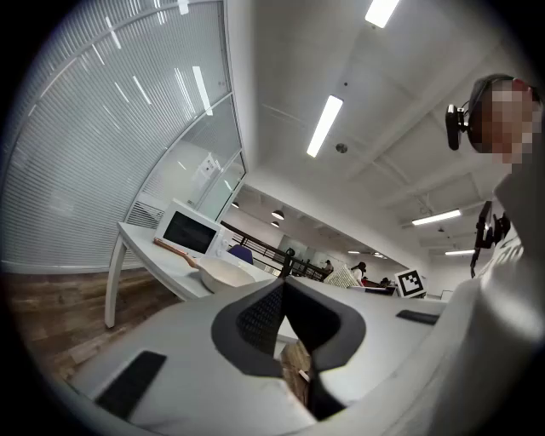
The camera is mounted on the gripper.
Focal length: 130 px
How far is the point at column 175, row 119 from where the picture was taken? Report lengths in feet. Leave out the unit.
2.6
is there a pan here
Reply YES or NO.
YES.
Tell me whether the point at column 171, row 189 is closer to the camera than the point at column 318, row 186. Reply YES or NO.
YES.
